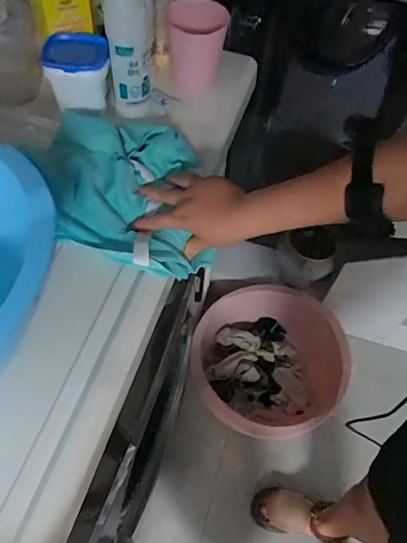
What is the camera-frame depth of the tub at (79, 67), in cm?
65.5
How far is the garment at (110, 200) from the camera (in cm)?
60.3
